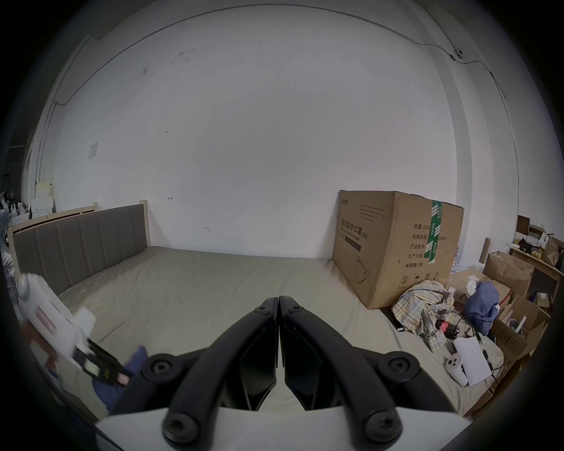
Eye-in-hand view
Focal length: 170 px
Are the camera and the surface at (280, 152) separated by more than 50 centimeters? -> Yes.
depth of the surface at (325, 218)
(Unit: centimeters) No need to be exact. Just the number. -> 114
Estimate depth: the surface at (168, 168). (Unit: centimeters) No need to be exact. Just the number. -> 105
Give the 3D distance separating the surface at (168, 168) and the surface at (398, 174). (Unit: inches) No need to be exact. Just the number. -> 70
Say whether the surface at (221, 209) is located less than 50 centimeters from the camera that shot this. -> No.
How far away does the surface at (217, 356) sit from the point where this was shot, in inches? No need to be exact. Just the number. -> 2
